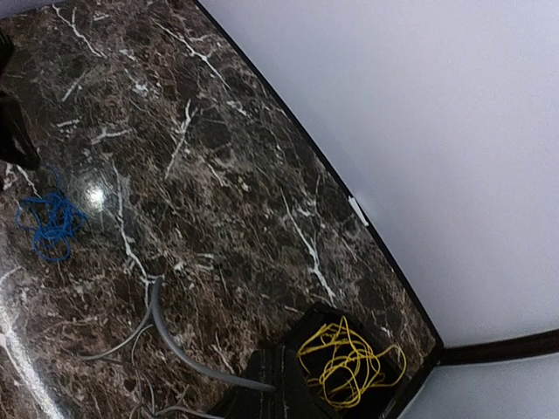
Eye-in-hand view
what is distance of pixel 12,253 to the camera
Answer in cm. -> approximately 28.9 cm
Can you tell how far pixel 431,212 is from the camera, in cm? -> approximately 45.9 cm
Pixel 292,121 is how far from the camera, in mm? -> approximately 571 mm
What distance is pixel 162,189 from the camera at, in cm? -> approximately 41.4 cm
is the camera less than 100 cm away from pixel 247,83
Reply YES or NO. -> YES
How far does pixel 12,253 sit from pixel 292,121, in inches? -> approximately 20.8 in
